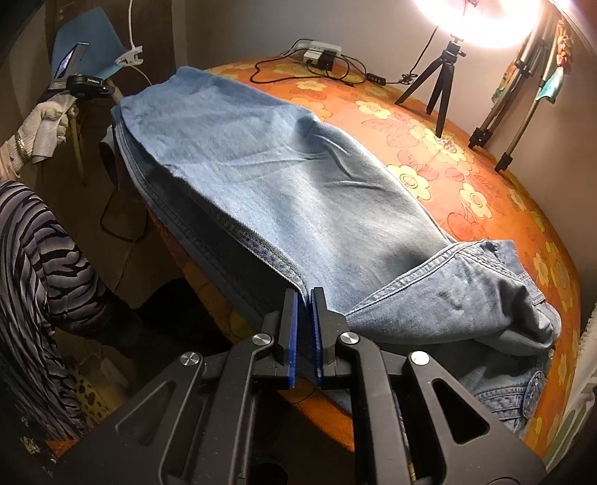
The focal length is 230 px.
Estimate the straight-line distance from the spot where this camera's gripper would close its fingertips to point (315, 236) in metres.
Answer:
0.057

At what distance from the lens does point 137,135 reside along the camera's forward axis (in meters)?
0.235

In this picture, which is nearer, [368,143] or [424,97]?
[368,143]

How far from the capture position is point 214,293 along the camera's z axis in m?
0.164

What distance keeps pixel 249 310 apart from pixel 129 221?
2.361 ft

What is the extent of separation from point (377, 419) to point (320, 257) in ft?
0.405

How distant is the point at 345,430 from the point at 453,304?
120 mm

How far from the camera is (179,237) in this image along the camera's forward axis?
0.571 ft

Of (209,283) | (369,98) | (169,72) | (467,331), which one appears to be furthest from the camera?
(169,72)

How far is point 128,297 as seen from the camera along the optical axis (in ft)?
1.627

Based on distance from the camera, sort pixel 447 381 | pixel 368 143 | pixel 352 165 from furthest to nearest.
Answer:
pixel 368 143, pixel 352 165, pixel 447 381

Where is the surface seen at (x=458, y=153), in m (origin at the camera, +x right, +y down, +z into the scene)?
(0.318, -0.167, 0.356)

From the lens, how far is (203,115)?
0.863 ft

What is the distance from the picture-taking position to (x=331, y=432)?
4.80 inches

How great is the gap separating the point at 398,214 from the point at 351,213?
0.145 ft

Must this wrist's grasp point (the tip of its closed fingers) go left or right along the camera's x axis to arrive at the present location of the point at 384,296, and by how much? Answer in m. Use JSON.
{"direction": "right", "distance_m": 0.052}

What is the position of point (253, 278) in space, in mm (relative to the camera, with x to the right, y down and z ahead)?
(-30, 27, 147)

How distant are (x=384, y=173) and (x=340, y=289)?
0.411 ft

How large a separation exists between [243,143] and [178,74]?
388 mm

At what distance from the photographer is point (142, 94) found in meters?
0.327

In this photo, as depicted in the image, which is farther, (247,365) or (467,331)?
(467,331)

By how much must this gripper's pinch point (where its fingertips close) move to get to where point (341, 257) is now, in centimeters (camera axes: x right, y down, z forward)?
(3.0, -2.2, 3.4)

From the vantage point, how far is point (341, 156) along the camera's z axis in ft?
0.724

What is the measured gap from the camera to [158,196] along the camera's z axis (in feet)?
0.620

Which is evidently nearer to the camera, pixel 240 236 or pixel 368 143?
pixel 240 236

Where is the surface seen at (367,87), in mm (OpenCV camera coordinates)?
(170, -373, 467)

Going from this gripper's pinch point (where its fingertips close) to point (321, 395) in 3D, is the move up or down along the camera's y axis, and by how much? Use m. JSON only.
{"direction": "down", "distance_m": 0.080}
